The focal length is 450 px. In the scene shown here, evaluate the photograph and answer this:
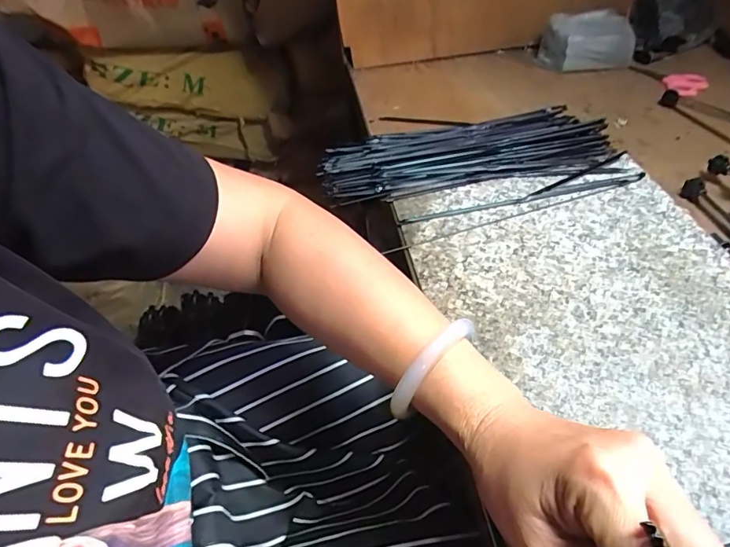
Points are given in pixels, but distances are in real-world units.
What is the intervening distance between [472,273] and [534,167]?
0.16 metres

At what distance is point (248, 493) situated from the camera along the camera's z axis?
1.259 ft

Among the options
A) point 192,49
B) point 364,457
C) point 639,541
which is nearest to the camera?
point 639,541

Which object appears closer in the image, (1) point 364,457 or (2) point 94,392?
(2) point 94,392

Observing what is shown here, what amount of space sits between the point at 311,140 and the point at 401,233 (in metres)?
0.83

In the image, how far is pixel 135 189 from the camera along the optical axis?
23.5 centimetres

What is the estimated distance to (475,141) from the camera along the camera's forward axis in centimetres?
48.6

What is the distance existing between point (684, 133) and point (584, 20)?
24.3cm

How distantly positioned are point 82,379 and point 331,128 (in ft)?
3.26

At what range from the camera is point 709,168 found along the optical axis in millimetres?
438

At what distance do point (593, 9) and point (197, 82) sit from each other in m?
0.92

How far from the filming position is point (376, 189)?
0.46 m

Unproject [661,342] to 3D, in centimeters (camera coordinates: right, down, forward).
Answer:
(20.9, 4.8, 30.1)

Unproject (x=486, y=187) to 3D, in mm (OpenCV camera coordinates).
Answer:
(122, -86, 443)

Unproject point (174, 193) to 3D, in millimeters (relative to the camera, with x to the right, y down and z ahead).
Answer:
(-99, -42, 249)

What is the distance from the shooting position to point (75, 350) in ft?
0.68

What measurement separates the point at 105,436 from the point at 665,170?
21.33 inches

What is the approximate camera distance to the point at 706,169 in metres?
0.45

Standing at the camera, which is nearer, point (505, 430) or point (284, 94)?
point (505, 430)

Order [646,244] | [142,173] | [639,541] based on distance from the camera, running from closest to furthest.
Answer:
[639,541] < [142,173] < [646,244]

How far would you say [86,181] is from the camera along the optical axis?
0.722ft

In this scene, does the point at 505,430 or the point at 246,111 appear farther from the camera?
the point at 246,111

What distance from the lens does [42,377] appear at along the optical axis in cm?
19.5
